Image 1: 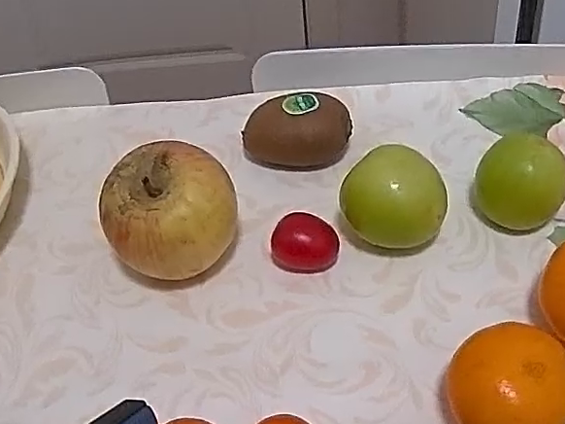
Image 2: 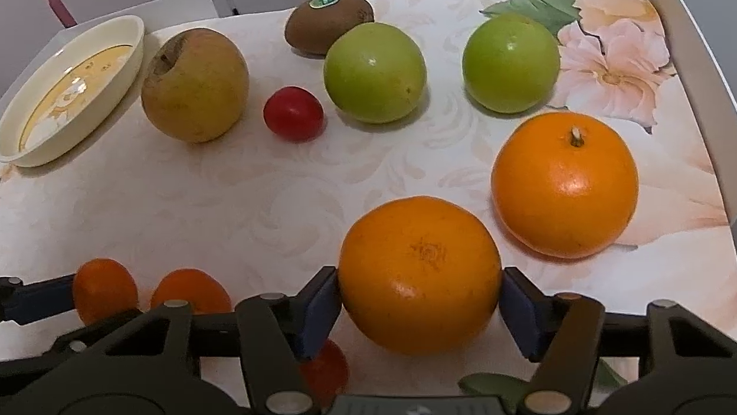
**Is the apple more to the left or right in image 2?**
right

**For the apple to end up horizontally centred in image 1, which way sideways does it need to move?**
right

